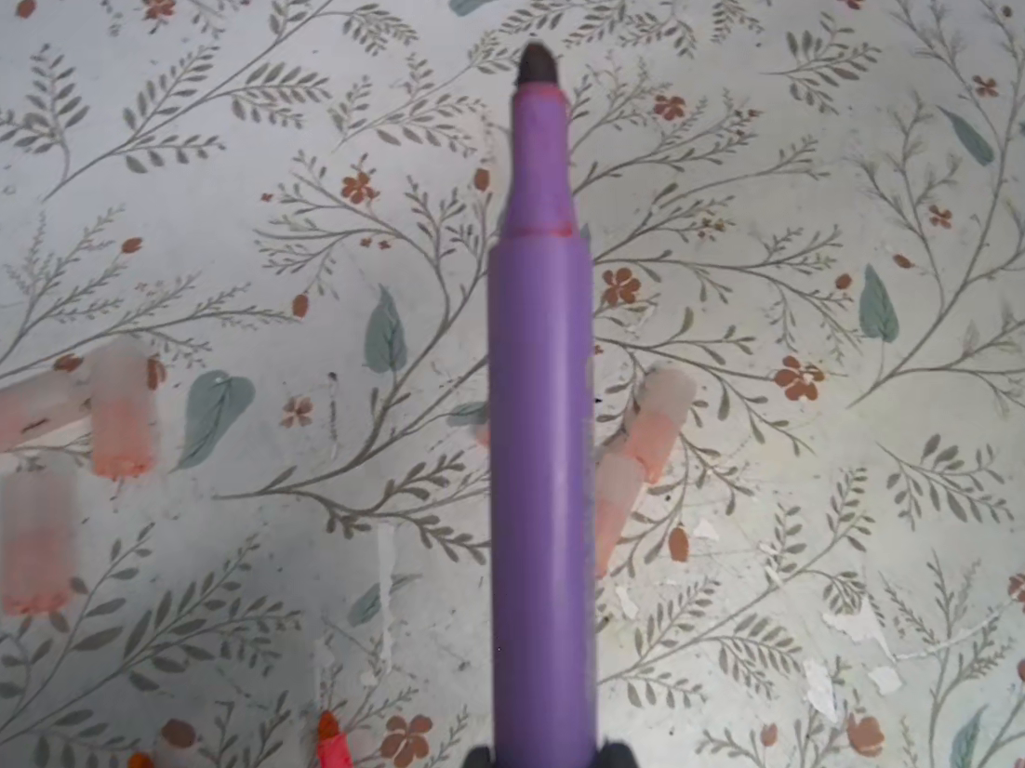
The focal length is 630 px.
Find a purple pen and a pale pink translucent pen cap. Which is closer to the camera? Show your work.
Purple pen: pixel (539, 263), depth: about 8.2 cm
Pale pink translucent pen cap: pixel (32, 406), depth: about 18.6 cm
Compare the depths: 8.2 < 18.6
Closer: purple pen
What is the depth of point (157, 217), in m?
0.223
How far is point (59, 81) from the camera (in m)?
0.236
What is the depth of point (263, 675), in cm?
18.2
